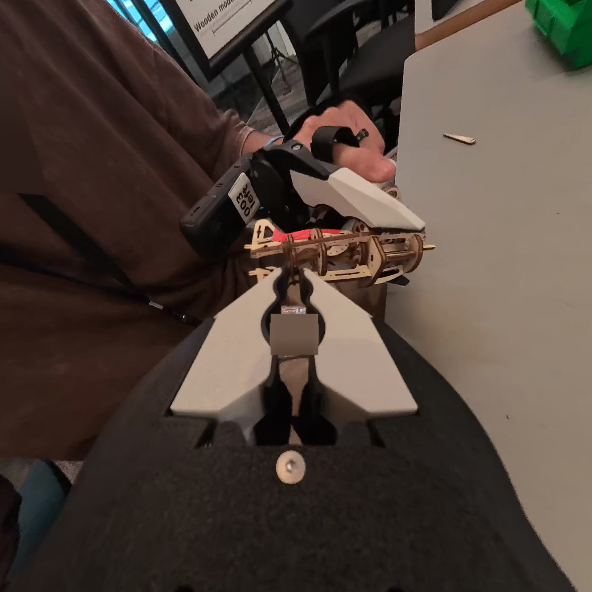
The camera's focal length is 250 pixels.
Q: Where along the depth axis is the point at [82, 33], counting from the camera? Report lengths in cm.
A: ~24.8cm
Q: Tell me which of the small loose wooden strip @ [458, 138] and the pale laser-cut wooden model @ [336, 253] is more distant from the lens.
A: The small loose wooden strip
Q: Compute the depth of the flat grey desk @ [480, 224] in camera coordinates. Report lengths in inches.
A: ~10.6in
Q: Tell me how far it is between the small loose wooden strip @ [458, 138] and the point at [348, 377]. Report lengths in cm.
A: ~42.4cm
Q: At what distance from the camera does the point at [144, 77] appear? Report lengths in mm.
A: ~288mm
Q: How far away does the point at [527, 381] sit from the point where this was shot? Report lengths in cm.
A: ~18.6cm
